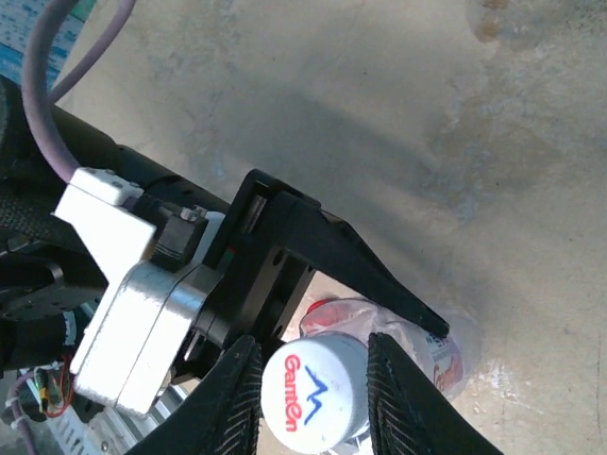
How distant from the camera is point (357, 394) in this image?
0.12 meters

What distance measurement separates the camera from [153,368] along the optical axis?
0.12 metres

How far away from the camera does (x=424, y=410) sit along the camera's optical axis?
6.1cm

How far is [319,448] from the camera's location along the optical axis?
0.383ft

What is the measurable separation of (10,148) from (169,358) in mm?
99

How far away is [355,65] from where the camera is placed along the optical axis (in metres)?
0.34

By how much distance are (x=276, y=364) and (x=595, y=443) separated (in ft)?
0.72

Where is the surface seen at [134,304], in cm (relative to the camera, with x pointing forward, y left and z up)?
(11.5, 4.6, -2.1)

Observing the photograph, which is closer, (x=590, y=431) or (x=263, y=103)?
(x=590, y=431)

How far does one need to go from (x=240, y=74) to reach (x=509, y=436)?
1.184 ft

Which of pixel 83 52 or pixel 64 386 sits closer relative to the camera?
pixel 64 386

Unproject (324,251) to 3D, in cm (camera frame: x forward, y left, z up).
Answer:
(16.8, -0.9, -1.0)

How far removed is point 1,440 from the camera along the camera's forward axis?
18.82 inches

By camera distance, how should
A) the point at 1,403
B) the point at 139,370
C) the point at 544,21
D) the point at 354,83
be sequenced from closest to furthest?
the point at 139,370 → the point at 544,21 → the point at 354,83 → the point at 1,403

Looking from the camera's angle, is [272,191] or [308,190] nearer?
[272,191]

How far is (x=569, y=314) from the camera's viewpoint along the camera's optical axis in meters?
0.25

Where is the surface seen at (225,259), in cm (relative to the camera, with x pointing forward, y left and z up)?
(17.9, 3.3, -1.4)

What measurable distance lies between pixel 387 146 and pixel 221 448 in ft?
0.91

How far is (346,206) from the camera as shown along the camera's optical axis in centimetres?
32.6

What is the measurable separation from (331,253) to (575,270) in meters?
0.17

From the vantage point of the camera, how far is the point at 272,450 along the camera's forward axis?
1.070ft

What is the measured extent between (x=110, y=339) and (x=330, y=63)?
0.30 metres

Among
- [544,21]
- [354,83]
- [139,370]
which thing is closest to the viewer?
[139,370]
